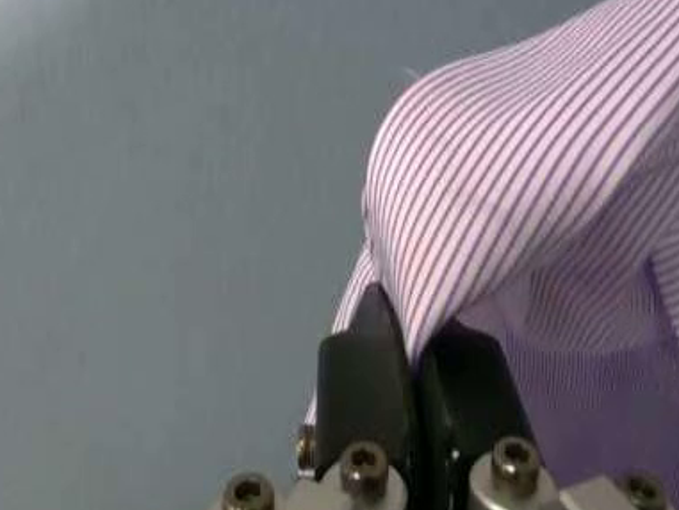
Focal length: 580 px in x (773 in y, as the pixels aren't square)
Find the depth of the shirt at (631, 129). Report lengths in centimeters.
11.6 cm, roughly.
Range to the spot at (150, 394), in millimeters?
Approximately 462 mm.
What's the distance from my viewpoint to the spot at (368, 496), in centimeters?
That's 9.1 cm.
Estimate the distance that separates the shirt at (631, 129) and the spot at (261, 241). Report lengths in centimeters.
About 32.9 cm, straight-line.
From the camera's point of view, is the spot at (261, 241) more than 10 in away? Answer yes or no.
Yes.
